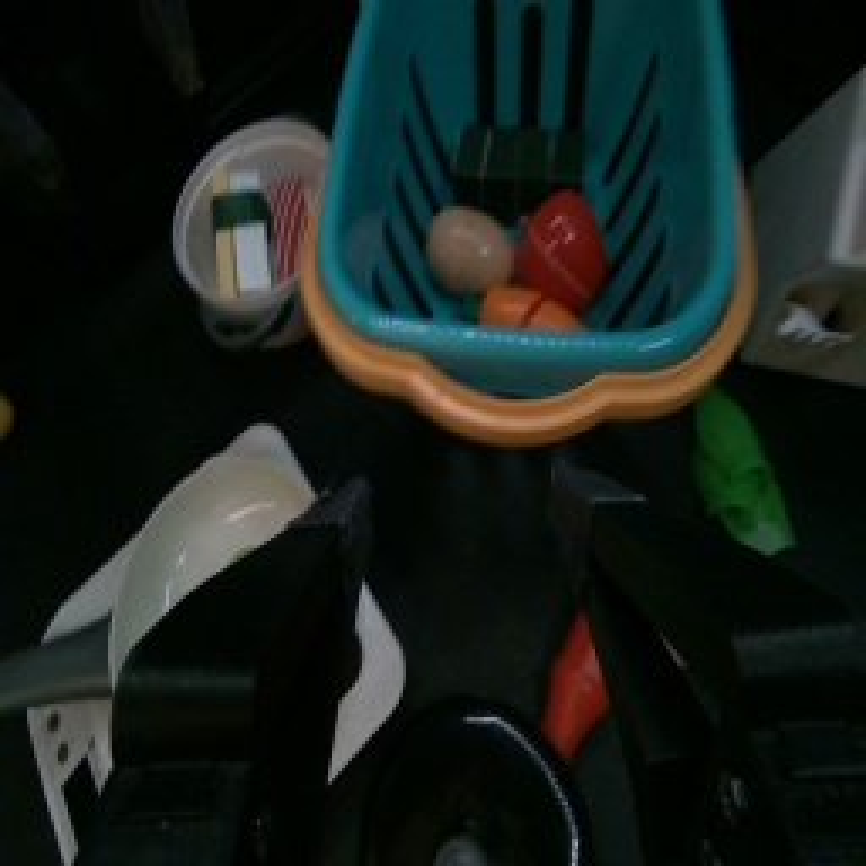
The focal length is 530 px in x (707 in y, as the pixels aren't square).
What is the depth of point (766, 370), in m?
0.314
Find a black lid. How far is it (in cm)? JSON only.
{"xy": [471, 800], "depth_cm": 24.0}
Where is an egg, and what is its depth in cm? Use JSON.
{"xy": [471, 245], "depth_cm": 31.5}
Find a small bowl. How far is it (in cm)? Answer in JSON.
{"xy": [252, 221], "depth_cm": 33.6}
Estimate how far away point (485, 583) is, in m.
0.289
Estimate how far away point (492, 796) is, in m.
0.240
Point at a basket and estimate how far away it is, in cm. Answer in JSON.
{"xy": [373, 323], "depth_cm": 20.2}
